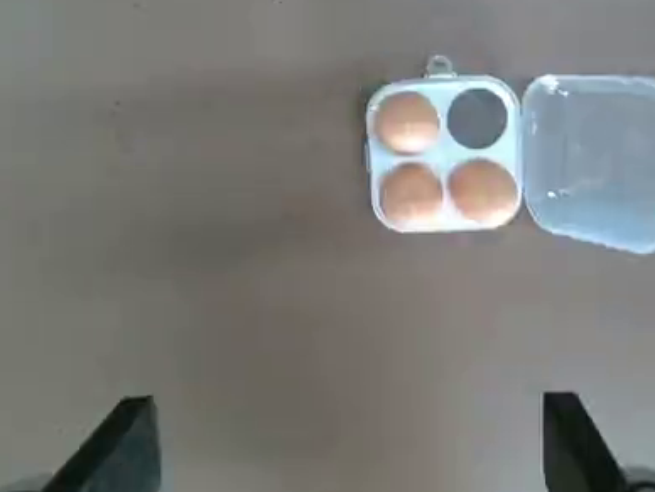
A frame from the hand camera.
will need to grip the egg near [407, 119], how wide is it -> Approximately 4.2 cm.
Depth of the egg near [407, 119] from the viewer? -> Roughly 43.1 cm from the viewpoint.
